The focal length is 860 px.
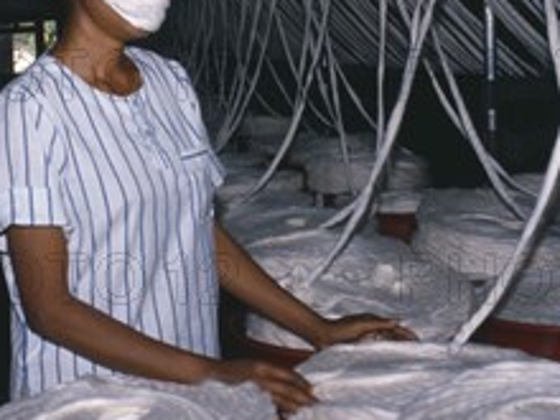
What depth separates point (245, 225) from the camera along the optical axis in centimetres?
290

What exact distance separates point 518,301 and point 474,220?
56 cm

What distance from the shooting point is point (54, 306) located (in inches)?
59.5

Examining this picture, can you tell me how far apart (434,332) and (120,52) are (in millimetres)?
880

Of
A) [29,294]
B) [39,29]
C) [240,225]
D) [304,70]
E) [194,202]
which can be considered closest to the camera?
[29,294]

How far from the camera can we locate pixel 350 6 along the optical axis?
14.5 ft

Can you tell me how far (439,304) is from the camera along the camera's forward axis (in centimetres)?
205

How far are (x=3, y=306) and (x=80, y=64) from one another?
4.00 m

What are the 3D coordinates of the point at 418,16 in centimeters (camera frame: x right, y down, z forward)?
(36, -51, 234)

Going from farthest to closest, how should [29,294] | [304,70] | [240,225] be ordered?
[304,70] → [240,225] → [29,294]

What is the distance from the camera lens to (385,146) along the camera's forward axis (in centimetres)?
212

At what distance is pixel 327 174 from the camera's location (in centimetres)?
423

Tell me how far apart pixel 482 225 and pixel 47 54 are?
142 cm

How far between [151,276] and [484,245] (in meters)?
1.08

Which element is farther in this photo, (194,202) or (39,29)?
(39,29)

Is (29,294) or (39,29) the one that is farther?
(39,29)

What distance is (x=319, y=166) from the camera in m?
4.25

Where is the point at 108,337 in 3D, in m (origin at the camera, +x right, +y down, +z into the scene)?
(-0.30, 0.22, 1.51)

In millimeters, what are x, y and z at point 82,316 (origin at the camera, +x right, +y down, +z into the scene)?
(-350, 189, 1508)

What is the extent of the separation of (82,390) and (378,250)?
1078 mm

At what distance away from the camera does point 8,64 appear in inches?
650

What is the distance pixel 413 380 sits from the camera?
152cm
